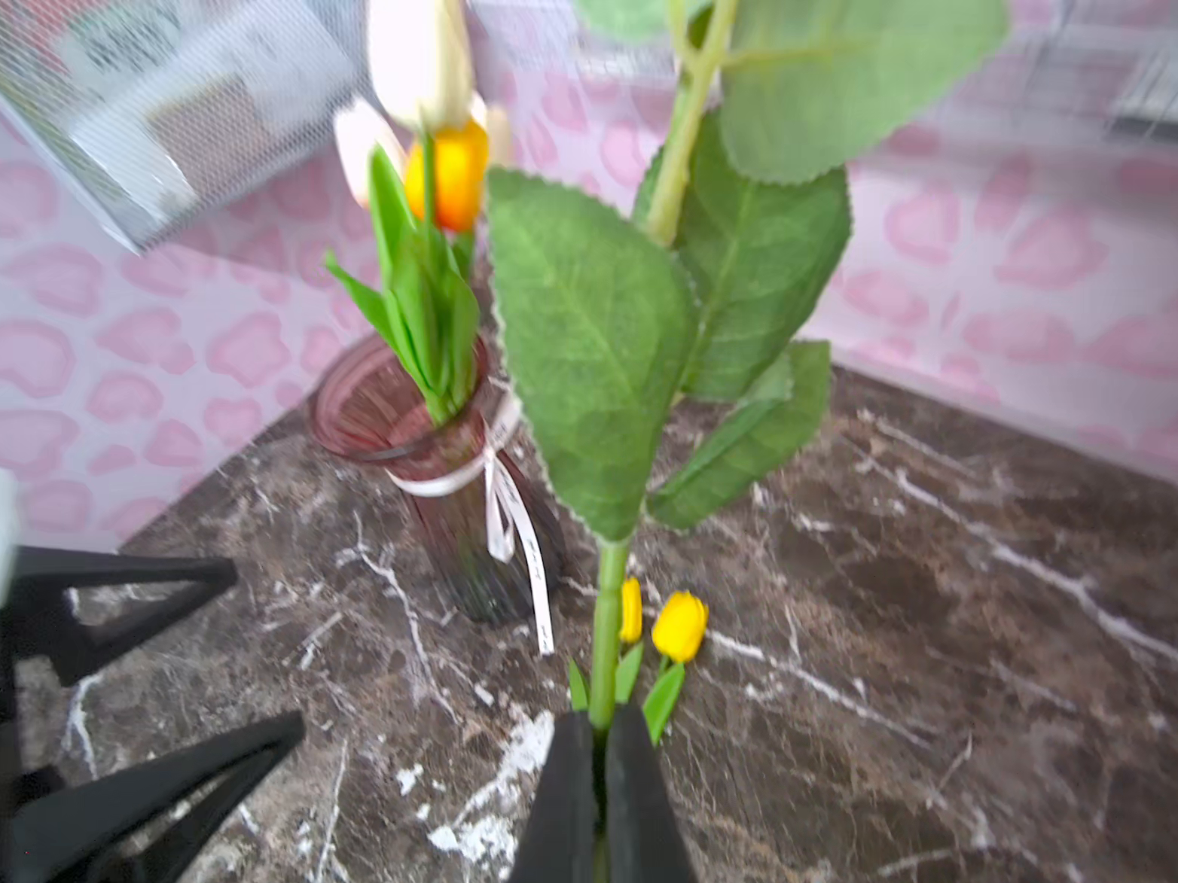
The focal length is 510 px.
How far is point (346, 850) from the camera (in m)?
0.342
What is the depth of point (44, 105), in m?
0.364
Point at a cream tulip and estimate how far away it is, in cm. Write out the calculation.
Pixel: (418, 39)
Endpoints: (369, 66), (471, 66)
Span in the image = 471 - 369 = 102 px
Physical span ~ 3.4 cm
Distance = focal length * physical span / span in the image = 510 * 3.4 / 102 = 17.0 cm
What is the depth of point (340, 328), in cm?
67.8
